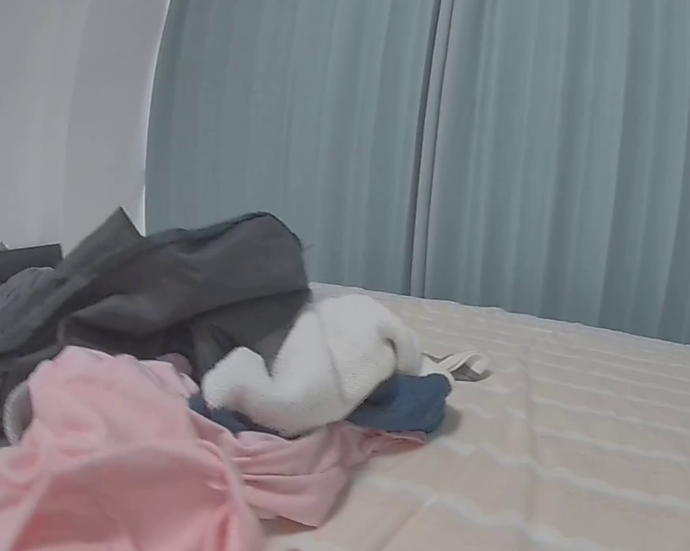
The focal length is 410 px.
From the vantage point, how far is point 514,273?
121.5 cm

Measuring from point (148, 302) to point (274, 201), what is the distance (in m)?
1.538

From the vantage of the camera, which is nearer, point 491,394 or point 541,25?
point 491,394

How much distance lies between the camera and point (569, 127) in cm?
109.7

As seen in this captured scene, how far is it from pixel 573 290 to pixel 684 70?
780 millimetres

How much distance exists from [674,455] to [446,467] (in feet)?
0.724

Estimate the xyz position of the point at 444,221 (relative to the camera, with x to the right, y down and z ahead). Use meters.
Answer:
(0.318, -0.186, 1.336)

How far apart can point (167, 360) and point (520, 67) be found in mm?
1322

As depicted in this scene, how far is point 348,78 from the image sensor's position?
1520 mm

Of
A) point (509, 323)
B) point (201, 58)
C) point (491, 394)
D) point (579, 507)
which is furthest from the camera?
point (201, 58)

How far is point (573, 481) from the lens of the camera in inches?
9.40

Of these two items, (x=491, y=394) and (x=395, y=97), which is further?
(x=395, y=97)

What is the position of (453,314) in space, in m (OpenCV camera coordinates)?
(0.238, 0.082, 0.883)

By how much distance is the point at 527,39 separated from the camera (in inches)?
45.44

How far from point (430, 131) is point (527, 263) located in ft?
1.780

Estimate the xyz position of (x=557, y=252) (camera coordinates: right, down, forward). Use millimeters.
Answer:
(634, -93, 1134)

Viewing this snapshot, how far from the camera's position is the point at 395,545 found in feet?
0.646

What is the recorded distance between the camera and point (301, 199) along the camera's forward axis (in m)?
1.671

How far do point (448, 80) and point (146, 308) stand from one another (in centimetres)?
130.3

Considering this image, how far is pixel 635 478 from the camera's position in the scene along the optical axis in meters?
0.230

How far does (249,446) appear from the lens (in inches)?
8.28

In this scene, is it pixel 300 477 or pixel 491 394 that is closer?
pixel 300 477

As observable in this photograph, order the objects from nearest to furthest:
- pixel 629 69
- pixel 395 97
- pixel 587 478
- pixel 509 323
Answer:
pixel 587 478
pixel 509 323
pixel 629 69
pixel 395 97
